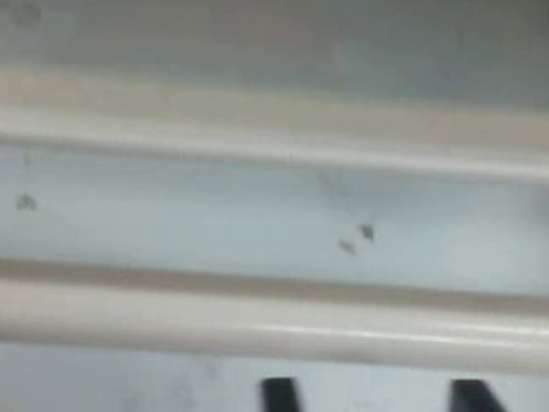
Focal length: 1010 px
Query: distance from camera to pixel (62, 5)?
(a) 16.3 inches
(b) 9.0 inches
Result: (a)
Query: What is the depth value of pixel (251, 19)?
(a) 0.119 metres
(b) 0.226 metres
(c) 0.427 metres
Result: (c)
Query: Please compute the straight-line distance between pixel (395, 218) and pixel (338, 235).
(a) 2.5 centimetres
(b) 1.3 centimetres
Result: (a)
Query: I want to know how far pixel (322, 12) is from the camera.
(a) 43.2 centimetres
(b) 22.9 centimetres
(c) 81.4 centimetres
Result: (a)
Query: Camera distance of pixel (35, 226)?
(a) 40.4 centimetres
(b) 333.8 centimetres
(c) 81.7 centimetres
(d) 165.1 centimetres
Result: (a)
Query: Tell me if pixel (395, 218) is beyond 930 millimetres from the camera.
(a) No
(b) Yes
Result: (a)
